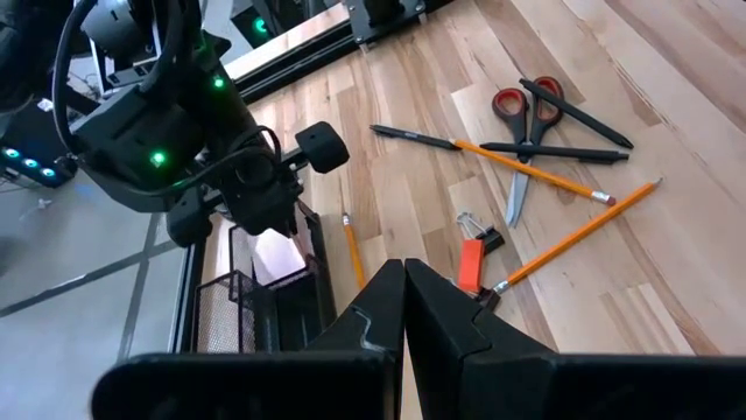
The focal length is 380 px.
Prompt: I need the offset from my fingertips to the scissors along my own left/right, up/down and forward/back axes. I need it in centimeters. Return JSON. Use signs: + is right and down and forward.
Response: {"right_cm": 18.5, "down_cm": -1.3, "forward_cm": 34.3}

Prompt: Depth of the orange pencil at pixel x=599, y=196 from the viewer in centimeters? Return JSON.
Response: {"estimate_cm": 36.2}

Prompt: What lateral correction lines the TCP up with the orange pencil at pixel x=599, y=196 in centimeters? Return JSON. Positive means right.
Response: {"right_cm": 20.5}

